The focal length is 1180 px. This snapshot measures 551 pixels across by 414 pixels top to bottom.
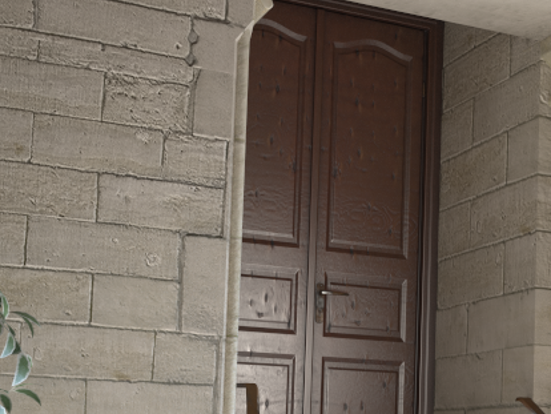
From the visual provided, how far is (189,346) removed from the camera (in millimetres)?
3216

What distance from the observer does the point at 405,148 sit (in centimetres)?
489

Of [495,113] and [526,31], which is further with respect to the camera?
[495,113]

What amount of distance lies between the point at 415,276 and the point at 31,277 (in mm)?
2062

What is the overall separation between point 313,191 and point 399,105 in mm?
548

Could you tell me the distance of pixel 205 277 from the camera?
3266 millimetres

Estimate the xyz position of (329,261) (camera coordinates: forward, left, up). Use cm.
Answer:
(469, -21, -21)

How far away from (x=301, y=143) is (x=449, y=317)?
90 cm

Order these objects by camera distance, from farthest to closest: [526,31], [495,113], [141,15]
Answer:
[495,113] → [526,31] → [141,15]

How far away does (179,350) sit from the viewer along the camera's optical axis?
10.5 feet

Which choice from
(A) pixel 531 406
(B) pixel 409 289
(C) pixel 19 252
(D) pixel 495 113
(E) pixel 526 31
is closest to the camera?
(C) pixel 19 252

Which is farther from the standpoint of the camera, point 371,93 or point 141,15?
point 371,93

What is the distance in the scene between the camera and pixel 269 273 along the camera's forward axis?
15.1ft

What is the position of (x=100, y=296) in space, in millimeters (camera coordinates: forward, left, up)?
(3164, 454, -237)

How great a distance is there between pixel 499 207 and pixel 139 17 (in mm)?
1653

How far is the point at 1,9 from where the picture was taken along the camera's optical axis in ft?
10.6

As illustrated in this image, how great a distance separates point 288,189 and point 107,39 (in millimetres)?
1520

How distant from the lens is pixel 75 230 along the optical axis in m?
3.17

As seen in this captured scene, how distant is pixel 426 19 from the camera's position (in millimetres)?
4983

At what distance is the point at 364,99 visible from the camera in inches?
191

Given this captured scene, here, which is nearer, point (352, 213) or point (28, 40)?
point (28, 40)

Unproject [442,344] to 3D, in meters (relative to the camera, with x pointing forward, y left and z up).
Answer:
(4.68, -0.67, -0.55)

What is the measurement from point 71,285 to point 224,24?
2.79 feet
